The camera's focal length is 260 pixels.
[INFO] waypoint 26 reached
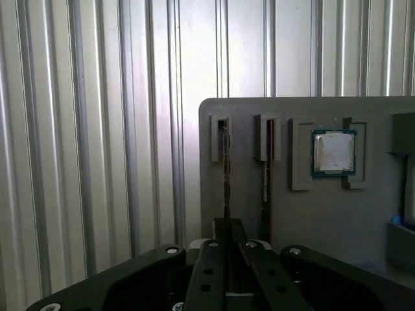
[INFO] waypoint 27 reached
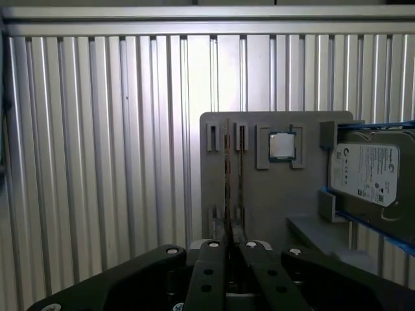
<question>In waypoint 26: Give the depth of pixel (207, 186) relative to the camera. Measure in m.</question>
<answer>0.212</answer>
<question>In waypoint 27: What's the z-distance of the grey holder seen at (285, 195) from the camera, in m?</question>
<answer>0.346</answer>
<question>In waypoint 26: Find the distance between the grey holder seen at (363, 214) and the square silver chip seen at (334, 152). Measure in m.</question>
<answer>0.065</answer>
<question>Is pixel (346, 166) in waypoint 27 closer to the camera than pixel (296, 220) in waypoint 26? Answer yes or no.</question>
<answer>no</answer>
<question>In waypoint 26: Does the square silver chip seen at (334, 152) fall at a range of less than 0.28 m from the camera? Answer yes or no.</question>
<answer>yes</answer>
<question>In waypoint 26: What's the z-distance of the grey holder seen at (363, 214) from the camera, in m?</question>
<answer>0.217</answer>
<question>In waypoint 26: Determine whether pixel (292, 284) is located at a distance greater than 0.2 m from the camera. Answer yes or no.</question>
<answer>no</answer>
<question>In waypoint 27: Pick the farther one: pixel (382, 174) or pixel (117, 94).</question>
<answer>pixel (117, 94)</answer>
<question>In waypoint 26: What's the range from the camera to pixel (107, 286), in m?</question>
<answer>0.085</answer>
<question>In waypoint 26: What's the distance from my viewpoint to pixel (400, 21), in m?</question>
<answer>0.211</answer>
